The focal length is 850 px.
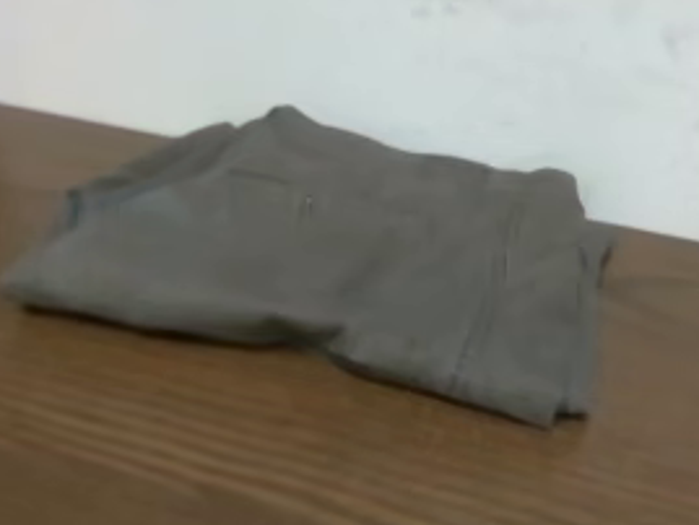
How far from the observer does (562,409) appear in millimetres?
385

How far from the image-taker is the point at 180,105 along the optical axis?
677mm

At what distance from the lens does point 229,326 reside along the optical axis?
1.401ft

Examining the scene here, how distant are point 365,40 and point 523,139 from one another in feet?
0.418

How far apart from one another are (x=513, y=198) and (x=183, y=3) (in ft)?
0.927

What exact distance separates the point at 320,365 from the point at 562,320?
0.125 metres

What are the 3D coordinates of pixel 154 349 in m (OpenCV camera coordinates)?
(-0.094, 0.044, 0.437)

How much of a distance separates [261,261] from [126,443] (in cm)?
12.4

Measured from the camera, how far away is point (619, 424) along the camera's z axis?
0.386m

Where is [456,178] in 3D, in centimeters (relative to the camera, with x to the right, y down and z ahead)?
(7.0, -5.4, 55.2)

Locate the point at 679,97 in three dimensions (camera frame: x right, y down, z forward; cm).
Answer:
(21.5, -10.9, 53.4)

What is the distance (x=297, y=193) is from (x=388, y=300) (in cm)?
10.9

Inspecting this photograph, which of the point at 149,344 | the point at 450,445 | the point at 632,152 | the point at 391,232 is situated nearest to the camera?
the point at 450,445

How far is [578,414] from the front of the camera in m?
0.393

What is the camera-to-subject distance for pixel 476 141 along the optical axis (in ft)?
1.966

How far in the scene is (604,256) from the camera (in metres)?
0.526

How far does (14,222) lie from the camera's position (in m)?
0.557

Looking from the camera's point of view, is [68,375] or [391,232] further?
[391,232]

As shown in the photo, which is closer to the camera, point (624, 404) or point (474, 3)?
point (624, 404)

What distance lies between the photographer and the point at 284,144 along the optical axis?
57.9 centimetres

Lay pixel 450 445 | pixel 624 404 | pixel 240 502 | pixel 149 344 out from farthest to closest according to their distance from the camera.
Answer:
pixel 149 344 → pixel 624 404 → pixel 450 445 → pixel 240 502

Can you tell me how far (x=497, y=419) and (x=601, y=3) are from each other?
0.958 feet

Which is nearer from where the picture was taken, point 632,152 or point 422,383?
point 422,383
